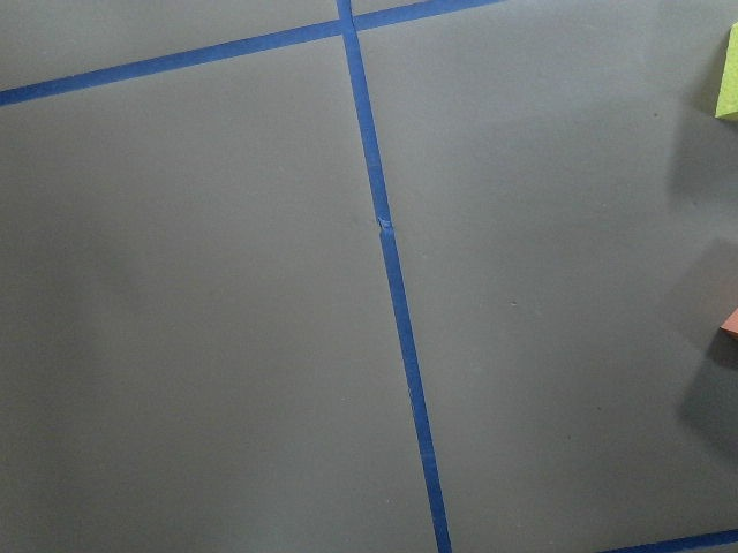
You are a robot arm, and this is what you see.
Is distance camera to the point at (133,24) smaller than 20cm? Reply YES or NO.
NO.
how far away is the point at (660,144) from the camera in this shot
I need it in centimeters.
35.5cm.
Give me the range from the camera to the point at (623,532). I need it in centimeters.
38.1cm.
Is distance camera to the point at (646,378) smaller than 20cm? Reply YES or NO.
NO.
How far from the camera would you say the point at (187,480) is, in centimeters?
38.9cm.
